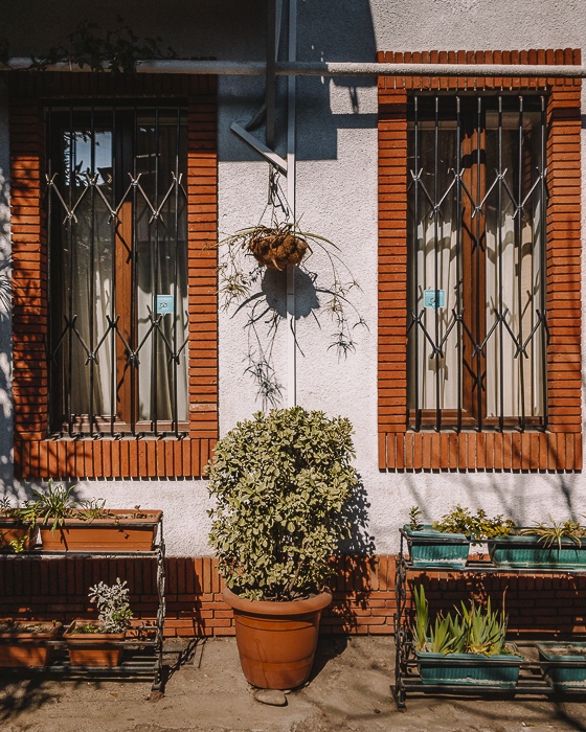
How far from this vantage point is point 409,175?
506 cm

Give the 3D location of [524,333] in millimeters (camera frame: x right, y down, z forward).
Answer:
(1738, -247, 5191)

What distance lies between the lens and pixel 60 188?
16.7 feet

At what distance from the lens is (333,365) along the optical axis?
4887 millimetres

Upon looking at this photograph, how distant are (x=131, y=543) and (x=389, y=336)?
2201 millimetres

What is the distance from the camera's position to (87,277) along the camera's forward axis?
5207mm

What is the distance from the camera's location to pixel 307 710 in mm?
3980

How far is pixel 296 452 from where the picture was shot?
4352 millimetres

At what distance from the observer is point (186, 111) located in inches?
198

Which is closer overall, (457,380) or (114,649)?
(114,649)

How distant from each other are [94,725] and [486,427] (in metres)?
3.19

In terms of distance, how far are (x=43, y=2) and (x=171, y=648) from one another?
4545 mm

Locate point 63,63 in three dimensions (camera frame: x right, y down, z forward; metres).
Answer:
(-1.55, -2.04, 4.67)

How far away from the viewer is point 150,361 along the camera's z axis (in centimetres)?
519

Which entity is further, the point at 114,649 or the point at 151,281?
the point at 151,281

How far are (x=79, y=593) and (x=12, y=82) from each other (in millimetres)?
3573

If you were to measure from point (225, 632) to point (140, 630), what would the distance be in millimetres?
644

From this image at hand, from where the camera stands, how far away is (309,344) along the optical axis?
4.88 metres

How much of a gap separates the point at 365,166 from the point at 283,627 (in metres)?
3.11

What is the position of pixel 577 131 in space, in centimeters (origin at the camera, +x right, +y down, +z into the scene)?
(199, -164, 484)
